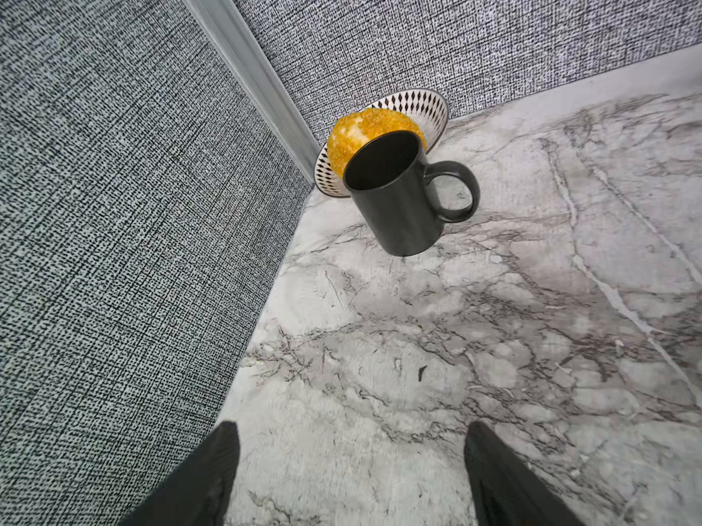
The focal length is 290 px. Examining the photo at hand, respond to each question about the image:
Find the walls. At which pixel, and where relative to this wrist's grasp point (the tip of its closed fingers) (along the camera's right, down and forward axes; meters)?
[74, 228], offset (-0.300, -0.087, 0.221)

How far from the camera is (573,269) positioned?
24.1 centimetres

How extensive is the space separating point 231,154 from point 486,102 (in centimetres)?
39.9

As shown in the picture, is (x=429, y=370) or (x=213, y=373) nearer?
(x=429, y=370)

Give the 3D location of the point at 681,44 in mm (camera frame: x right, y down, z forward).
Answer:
(374, -234, 343)

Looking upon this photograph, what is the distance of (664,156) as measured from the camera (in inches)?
10.06

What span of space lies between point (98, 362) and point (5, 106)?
25.4cm

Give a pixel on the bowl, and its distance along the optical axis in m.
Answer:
[420,102], 0.448 m

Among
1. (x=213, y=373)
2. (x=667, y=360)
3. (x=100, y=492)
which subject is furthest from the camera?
(x=213, y=373)

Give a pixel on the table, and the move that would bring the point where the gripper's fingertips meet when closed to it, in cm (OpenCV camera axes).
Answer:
[508, 341], offset (12.6, 0.6, 14.0)

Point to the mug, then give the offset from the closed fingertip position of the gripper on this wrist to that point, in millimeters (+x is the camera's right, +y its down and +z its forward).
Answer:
(399, 213), offset (48, -96, 191)

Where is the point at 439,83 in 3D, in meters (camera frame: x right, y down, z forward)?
(0.133, -0.253, 0.448)

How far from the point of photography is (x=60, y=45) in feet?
1.042

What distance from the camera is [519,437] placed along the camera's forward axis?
0.658 ft

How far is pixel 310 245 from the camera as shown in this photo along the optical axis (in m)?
0.408

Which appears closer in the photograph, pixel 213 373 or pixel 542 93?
pixel 542 93

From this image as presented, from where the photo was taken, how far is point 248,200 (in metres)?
0.506

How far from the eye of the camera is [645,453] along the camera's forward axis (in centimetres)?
17.1

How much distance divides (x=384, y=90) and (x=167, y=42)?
0.320 metres

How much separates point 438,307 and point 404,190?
0.106 metres

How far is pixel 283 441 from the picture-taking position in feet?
0.898
